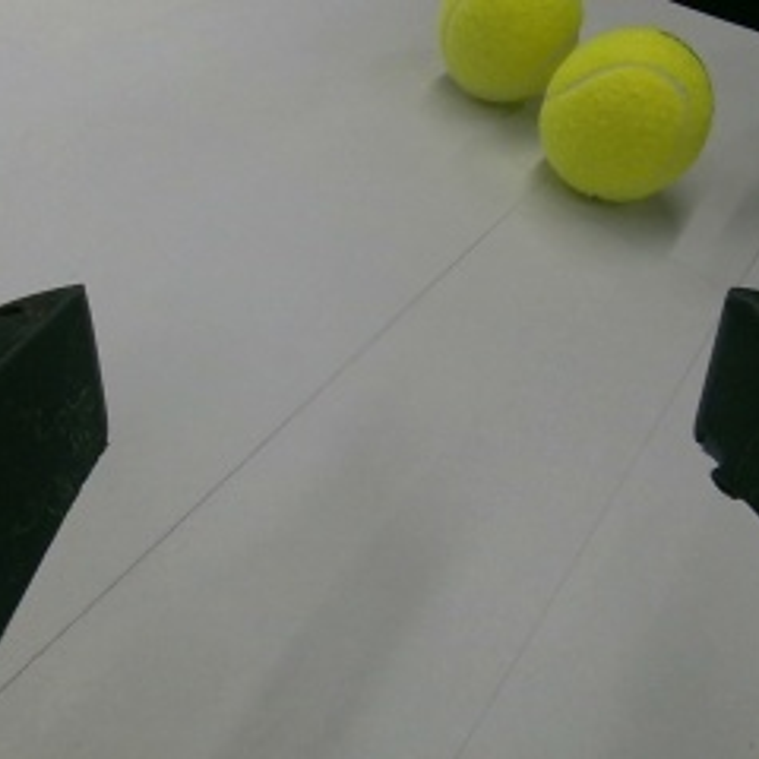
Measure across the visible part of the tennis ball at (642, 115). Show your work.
Physical size ≈ 6.2 cm
Endpoints: (542, 115), (709, 115)
Size in pixels = 709 − 542 = 167 px
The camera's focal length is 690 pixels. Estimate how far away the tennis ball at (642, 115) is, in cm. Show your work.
Depth = focal length × physical size ÷ size in pixels = 690 × 6.2 ÷ 167 = 25.6 cm
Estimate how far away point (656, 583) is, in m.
0.19
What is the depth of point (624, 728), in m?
0.17
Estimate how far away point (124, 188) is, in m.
0.28
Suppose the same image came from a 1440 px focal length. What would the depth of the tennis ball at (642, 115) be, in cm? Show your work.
Depth = focal length × physical size ÷ size in pixels = 1440 × 6.2 ÷ 167 = 53.5 cm
